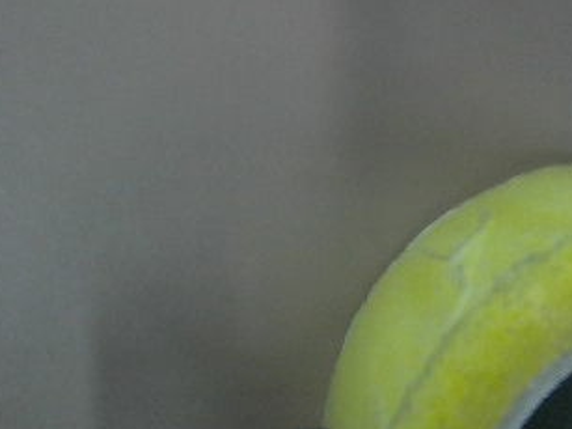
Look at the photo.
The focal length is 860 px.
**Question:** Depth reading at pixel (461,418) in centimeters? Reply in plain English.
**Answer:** 12.0 centimeters or so.

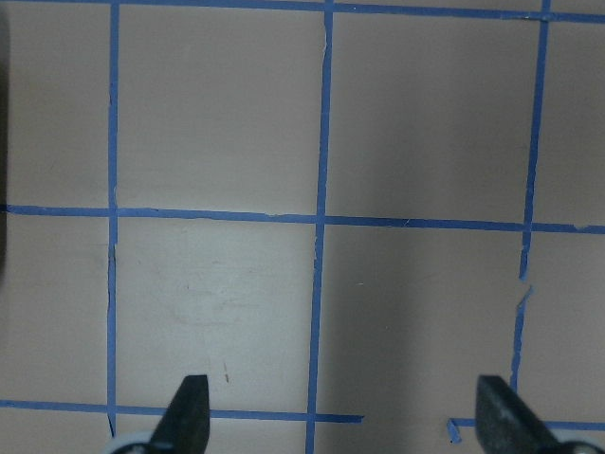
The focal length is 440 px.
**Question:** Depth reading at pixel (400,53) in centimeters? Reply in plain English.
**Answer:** 49.6 centimeters or so.

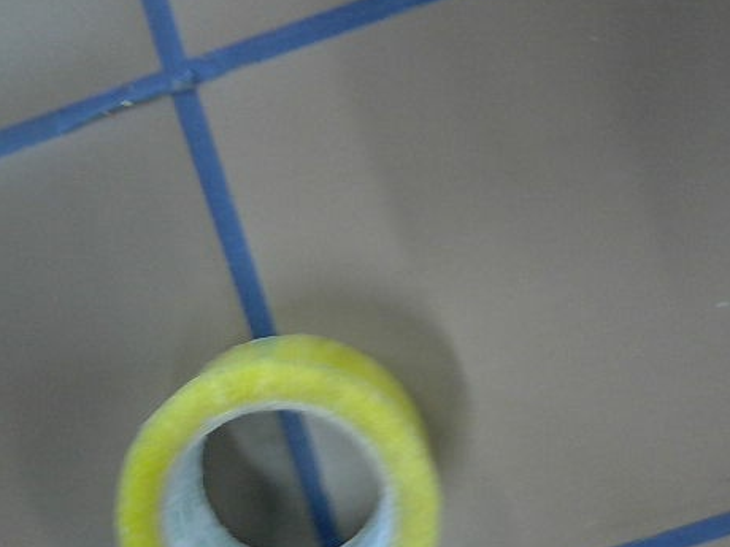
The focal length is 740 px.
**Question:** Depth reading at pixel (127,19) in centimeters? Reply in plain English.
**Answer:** 28.3 centimeters or so.

